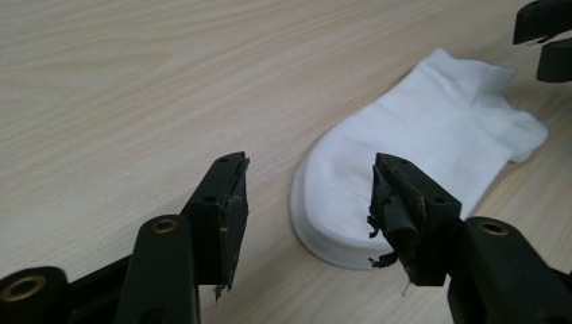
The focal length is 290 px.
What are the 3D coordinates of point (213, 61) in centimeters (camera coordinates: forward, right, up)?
(18.7, -4.6, 6.4)

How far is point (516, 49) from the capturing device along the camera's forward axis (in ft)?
0.881

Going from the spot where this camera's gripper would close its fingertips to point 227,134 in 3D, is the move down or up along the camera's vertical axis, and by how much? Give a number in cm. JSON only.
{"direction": "up", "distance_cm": 2.3}

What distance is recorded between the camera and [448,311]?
0.136m

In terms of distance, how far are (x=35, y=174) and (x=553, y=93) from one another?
361 mm

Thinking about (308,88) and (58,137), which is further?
(308,88)

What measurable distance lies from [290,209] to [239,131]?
53mm

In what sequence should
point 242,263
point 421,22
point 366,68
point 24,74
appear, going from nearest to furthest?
point 242,263 → point 24,74 → point 366,68 → point 421,22

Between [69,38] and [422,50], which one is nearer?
[69,38]

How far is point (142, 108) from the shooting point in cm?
15.9

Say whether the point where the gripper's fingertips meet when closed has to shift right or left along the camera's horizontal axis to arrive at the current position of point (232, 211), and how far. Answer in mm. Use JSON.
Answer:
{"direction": "left", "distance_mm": 23}

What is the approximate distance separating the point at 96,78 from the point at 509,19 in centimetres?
37.2

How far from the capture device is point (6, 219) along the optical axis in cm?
12.0

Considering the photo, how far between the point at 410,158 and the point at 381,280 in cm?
7.1

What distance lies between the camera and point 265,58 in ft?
0.645

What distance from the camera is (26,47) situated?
16.4cm

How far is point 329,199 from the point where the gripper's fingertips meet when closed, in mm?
34

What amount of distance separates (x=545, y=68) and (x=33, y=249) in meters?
0.269

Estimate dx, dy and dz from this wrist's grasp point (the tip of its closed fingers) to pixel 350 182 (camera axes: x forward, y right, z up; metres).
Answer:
(0.035, 0.023, -0.003)

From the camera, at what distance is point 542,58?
165 millimetres

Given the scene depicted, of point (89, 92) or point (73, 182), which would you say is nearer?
point (73, 182)

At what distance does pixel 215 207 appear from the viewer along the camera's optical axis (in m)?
0.071

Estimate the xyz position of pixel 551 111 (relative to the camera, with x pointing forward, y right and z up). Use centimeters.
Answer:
(23.0, 21.0, 4.0)

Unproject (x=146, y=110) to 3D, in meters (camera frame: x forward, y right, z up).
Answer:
(0.159, -0.076, 0.029)

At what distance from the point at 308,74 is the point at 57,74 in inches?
5.74

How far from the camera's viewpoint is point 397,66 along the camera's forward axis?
0.221 meters

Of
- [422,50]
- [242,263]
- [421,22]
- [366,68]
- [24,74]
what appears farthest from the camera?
[421,22]
